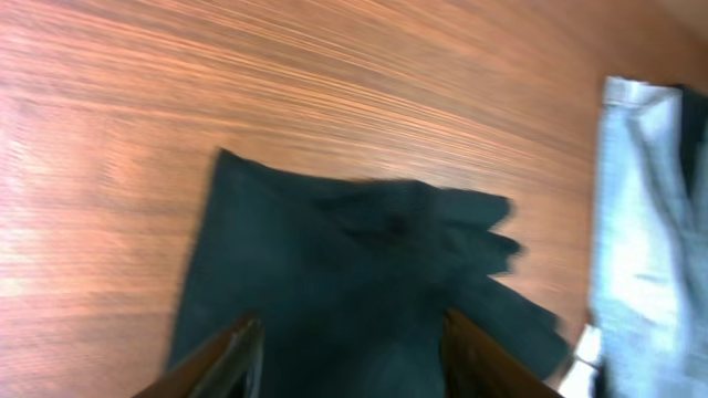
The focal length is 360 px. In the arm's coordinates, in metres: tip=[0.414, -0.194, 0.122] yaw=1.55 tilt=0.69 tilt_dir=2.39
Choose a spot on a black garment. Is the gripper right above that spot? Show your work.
Black garment: at (350, 258)
Where the gripper would land: (243, 263)
Error right in the picture ≈ 0.072 m
Error up in the picture ≈ 0.000 m
Picture right, in the arm's axes = (cos(yaw), sin(yaw)) = (cos(1.55), sin(1.55)) = (0.021, 1.000)
Picture up, in the arm's axes = (-sin(yaw), cos(yaw)) = (-1.000, 0.021)
Move = error right * picture right + error up * picture up = 0.072 * (0.021, 1.000) + 0.000 * (-1.000, 0.021) = (0.002, 0.072) m
Goal = tip + move = (0.414, -0.194) + (0.002, 0.072) = (0.416, -0.122) m
Length of the move = sqrt(0.002^2 + 0.072^2) = 0.072 m
Lined up (within 0.02 m)? 0.072 >= 0.02, so no
